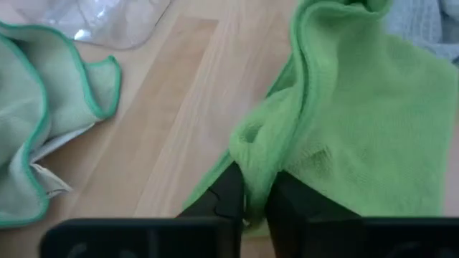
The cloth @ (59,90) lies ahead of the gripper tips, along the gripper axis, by 11 cm.
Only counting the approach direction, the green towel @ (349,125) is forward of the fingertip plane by 6 cm.
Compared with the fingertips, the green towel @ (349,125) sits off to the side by 7 cm to the right.
